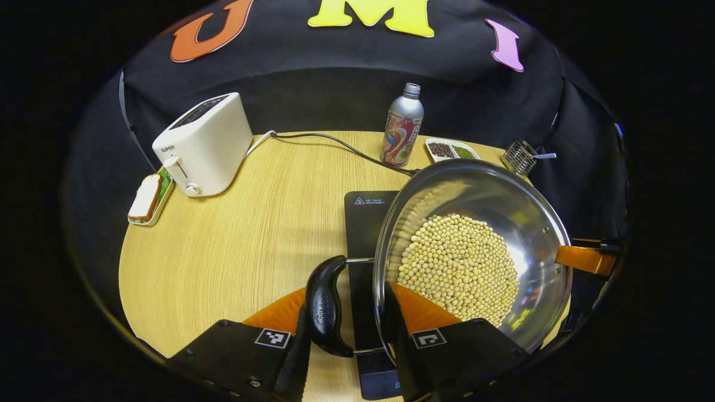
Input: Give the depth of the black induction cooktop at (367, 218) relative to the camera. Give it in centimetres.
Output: That's 22.5 centimetres.
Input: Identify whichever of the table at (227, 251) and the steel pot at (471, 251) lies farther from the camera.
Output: The table is farther.
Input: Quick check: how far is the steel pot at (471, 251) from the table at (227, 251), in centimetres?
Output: About 32.8 centimetres, straight-line.
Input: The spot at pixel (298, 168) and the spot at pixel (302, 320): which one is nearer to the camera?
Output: I'd say the spot at pixel (302, 320).
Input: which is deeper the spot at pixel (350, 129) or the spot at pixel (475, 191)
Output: The spot at pixel (350, 129) is the farther one.
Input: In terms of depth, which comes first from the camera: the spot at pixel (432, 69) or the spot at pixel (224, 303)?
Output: The closer one is the spot at pixel (224, 303).
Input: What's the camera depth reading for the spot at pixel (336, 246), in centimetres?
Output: Around 25.2 centimetres.
